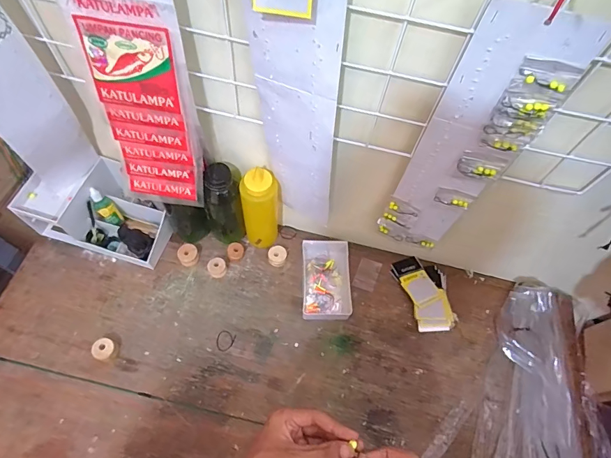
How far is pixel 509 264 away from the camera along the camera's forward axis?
0.701 metres

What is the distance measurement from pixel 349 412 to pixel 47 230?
62.8 centimetres

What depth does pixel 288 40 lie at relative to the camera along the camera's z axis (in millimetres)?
377

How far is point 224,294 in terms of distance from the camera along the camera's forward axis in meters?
0.690

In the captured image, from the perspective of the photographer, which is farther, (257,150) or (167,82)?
(257,150)

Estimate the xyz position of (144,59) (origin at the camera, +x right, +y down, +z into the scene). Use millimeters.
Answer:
(-173, -181, 418)

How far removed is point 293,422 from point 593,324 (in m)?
0.684

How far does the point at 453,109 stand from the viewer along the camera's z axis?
0.408 m

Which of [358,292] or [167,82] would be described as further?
[358,292]

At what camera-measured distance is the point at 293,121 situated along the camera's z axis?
47.4cm

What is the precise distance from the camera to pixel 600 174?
45.6 cm

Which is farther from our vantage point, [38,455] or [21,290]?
[21,290]

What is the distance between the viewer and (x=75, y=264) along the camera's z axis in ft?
2.280

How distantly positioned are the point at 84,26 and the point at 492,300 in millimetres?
729

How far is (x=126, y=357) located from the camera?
632 millimetres

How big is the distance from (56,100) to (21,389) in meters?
0.437

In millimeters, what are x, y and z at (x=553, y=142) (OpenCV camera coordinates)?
(280, -98, 441)

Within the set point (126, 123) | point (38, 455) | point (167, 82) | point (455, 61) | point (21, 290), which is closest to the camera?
point (455, 61)

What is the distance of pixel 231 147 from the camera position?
0.611m

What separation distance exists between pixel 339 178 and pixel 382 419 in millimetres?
383

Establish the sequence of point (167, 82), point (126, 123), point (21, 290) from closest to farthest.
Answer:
1. point (167, 82)
2. point (126, 123)
3. point (21, 290)

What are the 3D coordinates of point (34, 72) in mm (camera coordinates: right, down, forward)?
(-329, -190, 475)

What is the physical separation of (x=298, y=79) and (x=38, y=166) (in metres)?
0.440
